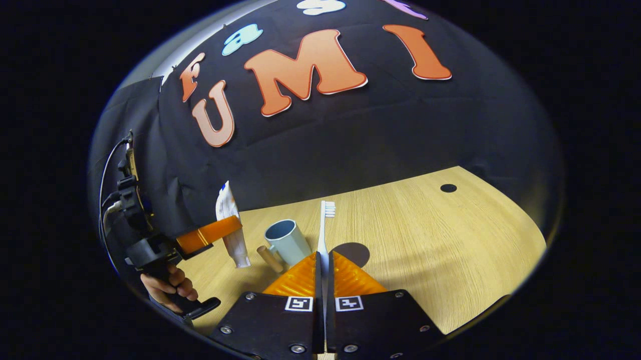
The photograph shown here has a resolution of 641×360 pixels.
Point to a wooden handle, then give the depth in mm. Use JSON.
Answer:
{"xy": [269, 258], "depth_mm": 254}

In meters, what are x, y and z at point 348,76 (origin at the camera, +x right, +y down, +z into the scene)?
(0.075, -0.350, 0.354)

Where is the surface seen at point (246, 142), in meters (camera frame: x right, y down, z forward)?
(-0.294, -0.185, 0.556)

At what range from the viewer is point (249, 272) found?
305 mm

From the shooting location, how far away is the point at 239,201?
741 mm

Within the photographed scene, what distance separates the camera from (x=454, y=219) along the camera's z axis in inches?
10.29

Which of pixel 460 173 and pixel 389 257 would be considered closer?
pixel 389 257

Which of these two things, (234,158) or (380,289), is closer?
(380,289)

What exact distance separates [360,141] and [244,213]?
2.018 feet

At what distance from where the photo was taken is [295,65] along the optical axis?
0.356m

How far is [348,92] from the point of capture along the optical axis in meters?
0.390

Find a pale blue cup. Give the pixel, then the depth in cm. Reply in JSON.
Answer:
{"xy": [286, 240], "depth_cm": 27.6}

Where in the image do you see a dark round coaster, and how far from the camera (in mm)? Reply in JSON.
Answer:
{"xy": [352, 252], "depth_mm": 300}

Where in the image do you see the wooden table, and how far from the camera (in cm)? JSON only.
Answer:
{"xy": [425, 250], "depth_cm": 23.0}

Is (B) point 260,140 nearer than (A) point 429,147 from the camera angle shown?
No

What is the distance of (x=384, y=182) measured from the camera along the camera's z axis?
53.9 centimetres

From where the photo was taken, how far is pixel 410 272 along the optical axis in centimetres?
20.0

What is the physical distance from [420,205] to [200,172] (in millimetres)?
990

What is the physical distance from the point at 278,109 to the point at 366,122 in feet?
0.936

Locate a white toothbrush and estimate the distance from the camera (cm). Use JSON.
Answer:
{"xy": [326, 212], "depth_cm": 17.9}

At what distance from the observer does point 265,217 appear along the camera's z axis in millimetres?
588

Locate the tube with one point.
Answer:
[228,211]

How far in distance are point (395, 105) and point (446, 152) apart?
256 millimetres
